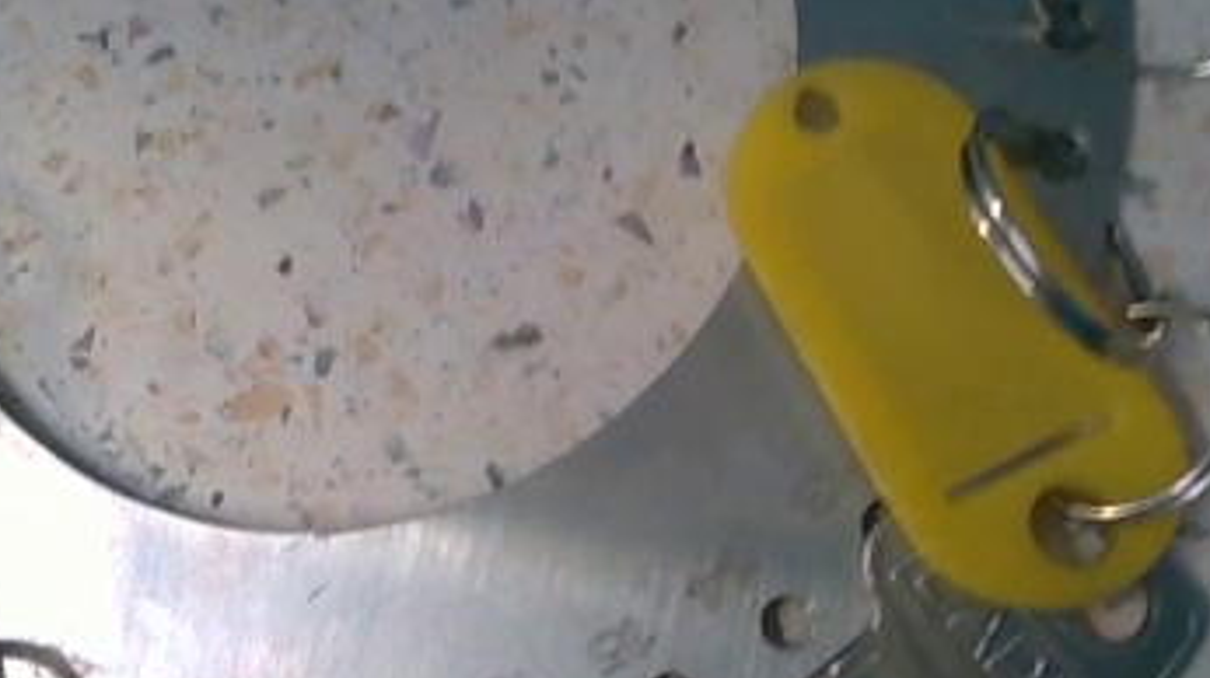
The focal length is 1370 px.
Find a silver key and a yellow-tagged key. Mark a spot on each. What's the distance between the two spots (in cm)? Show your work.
Silver key: at (956, 676), depth ~ 11.0 cm
Yellow-tagged key: at (980, 417), depth ~ 10.7 cm
Offset in the image plane ~ 2.1 cm
Depth offset = 11.0 - 10.7 = 0.3 cm
Straight-line distance = sqrt(offset in the image plane**2 + depth offset**2) = sqrt(2.1**2 + 0.3**2) = 2.1 cm
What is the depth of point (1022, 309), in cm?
10.8
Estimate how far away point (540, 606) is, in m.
0.118
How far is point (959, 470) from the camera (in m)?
0.107
